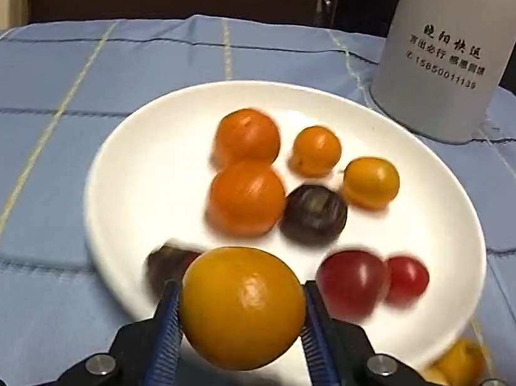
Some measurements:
**Planning a pinch grasp on the orange fruit @ (243, 298): how wide is it? No need to be exact.**
35 mm

**Given the red fruit @ (351, 278) and the tall white thermos jug, return the one closer to the camera.**
The red fruit

**How far away from the viewer does the white plate sit? No need to be exact.**
254 mm

